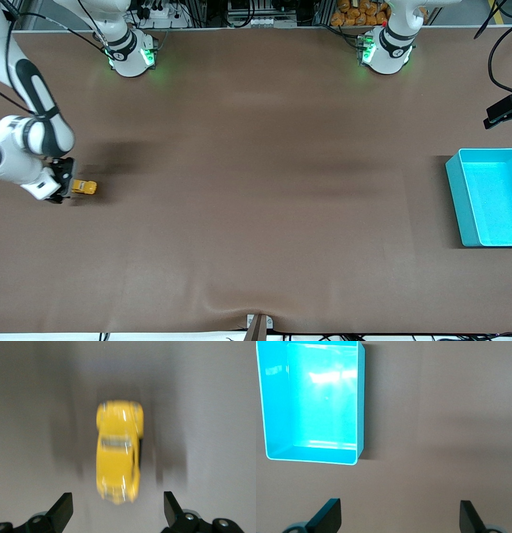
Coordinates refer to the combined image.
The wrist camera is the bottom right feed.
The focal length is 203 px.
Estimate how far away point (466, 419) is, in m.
0.596
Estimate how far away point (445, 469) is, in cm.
62.9
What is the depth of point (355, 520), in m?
0.673
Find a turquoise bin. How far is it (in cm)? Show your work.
Location: (271, 396)
Edge pixels: (260, 395), (363, 396)
Apparent size = √((363 − 260)² + (396 − 395)²) = 103 px
Physical size ≈ 25.1 cm
Distance = focal length × physical size ÷ apparent size = 203 × 25.1 ÷ 103 = 49.5 cm
